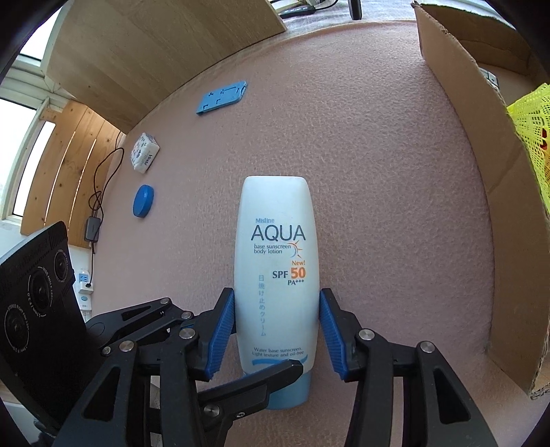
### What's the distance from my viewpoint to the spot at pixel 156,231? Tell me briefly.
Approximately 24.4 centimeters.

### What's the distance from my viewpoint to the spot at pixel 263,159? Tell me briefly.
Approximately 17.3 centimeters.

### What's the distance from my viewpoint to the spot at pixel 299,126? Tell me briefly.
Approximately 16.1 centimeters.

